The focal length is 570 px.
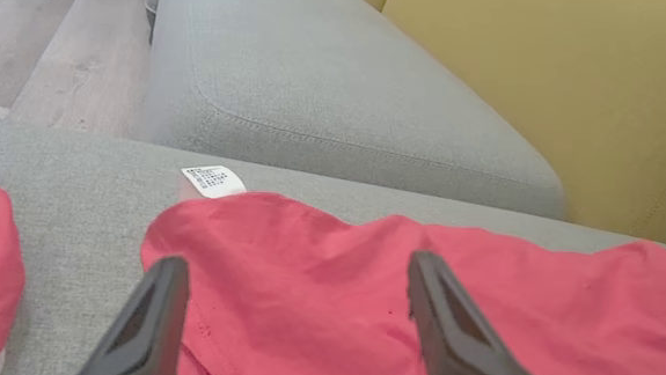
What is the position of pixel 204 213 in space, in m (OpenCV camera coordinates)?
(-0.064, 0.013, 0.279)

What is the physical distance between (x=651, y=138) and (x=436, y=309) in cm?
79.6

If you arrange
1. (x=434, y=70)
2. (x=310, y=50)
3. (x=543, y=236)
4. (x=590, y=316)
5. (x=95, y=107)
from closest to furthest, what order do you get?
(x=590, y=316), (x=543, y=236), (x=310, y=50), (x=434, y=70), (x=95, y=107)

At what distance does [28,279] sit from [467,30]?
1.144m

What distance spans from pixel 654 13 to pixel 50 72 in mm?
1261

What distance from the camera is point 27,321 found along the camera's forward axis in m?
0.225

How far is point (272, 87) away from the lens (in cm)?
68.9

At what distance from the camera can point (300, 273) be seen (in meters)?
0.298

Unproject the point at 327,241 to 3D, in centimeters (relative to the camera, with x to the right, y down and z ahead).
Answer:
(-0.4, 3.1, 32.4)

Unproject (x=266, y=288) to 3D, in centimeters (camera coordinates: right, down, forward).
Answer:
(-3.0, 4.7, 25.7)

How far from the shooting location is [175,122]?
661mm

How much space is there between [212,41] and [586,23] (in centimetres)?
58.0

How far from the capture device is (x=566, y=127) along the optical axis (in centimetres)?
90.4

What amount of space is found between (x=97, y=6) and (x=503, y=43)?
144.1cm

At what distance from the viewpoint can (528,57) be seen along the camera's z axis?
1.031 m

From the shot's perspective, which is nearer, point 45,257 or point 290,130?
point 45,257

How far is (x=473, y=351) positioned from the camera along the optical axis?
80 mm

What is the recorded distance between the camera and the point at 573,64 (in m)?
0.926

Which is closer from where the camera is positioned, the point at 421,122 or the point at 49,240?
the point at 49,240

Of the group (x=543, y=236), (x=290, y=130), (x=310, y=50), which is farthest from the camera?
(x=310, y=50)

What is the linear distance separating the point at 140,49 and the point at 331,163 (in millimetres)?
1262

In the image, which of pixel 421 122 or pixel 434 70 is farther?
pixel 434 70

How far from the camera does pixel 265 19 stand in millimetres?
950
